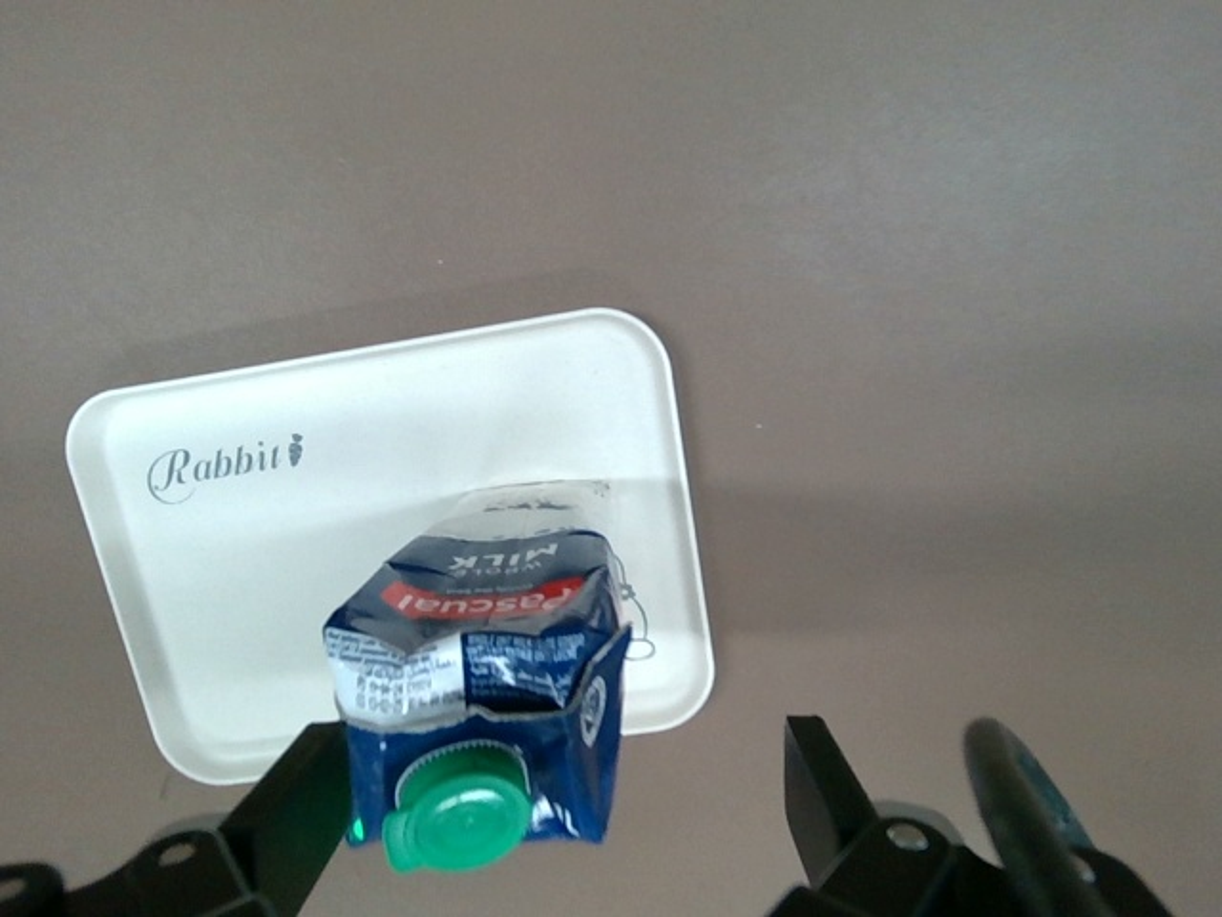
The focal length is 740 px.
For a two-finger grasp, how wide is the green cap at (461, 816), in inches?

1.2 in

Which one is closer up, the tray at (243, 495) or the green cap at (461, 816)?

the green cap

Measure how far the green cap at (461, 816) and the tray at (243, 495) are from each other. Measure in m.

0.265 m

